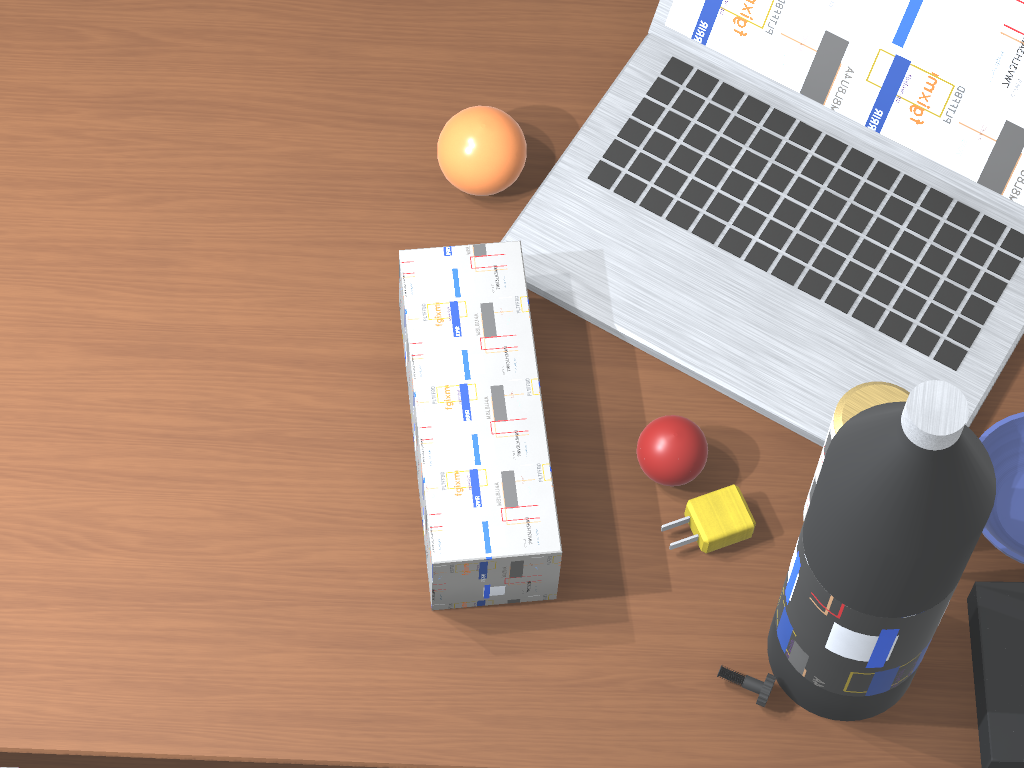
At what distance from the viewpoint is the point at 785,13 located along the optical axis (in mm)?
1653

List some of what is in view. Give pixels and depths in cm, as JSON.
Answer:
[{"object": "ball", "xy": [481, 150], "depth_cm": 160.6}, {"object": "bolt", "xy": [750, 683], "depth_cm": 148.9}]

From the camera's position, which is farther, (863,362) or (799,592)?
(863,362)

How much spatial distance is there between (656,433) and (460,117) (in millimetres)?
245

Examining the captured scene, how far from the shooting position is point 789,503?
155.8cm

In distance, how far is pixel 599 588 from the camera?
152.8cm

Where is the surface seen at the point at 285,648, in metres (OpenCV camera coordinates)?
(-0.132, 0.154, 1.503)

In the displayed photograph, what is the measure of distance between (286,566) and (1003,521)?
0.430 m

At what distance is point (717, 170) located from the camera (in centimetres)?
165.2

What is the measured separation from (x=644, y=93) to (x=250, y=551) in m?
0.404

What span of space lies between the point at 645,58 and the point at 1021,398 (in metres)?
0.332

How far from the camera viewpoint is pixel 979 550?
154.8 centimetres

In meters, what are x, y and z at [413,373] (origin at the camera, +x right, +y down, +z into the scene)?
(-0.058, -0.006, 1.512)

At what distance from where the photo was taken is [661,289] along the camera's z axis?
1.611 meters

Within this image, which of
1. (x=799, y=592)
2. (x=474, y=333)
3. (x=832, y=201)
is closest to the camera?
(x=799, y=592)

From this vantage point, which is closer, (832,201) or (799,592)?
(799,592)

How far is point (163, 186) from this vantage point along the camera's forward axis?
164.7 centimetres

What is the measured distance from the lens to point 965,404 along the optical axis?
4.073ft
